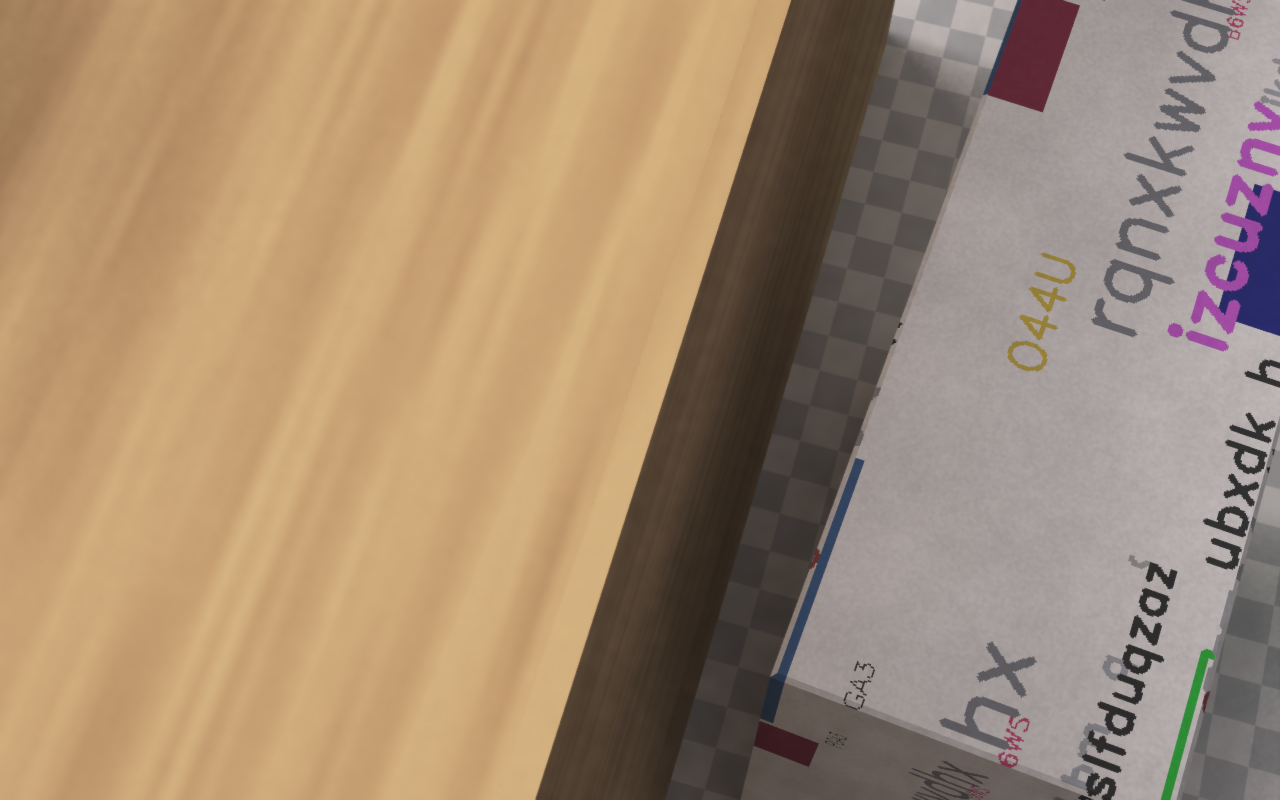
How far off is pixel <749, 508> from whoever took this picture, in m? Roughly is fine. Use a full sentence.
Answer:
From the viewpoint of this photo, pixel <749, 508> is 0.48 m away.
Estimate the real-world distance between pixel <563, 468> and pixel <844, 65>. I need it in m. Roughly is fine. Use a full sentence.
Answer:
The estimated distance from pixel <844, 65> to pixel <563, 468> is 0.19 m.
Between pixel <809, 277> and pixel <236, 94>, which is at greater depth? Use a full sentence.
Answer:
Between pixel <809, 277> and pixel <236, 94>, the one lying at greater depth is pixel <809, 277>.
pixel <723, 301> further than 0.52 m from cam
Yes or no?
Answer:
no
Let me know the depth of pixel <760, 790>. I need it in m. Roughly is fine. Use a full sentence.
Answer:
The camera is separated from pixel <760, 790> by 0.34 m.
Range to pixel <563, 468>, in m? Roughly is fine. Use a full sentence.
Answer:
Pixel <563, 468> is at a depth of 0.19 m.
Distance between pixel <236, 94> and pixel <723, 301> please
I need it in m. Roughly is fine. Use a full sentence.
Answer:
Between pixel <236, 94> and pixel <723, 301>, the distance is 0.07 m.
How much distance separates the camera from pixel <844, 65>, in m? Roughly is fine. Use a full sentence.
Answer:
Along the camera's viewing axis, pixel <844, 65> is 0.36 m out.
